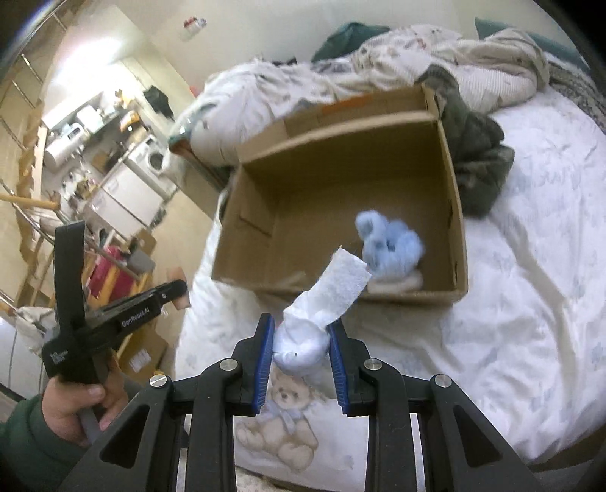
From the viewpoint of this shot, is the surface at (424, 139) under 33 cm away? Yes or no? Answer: yes
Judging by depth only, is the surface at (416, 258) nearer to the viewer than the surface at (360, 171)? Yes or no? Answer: yes
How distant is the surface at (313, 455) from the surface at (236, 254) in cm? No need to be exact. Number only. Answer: 28
